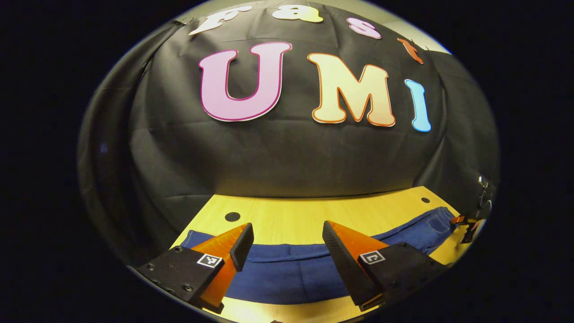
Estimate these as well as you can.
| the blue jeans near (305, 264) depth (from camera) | 251mm |
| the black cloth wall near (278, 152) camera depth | 465mm |
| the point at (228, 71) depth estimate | 337mm |
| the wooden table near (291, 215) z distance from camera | 466mm |
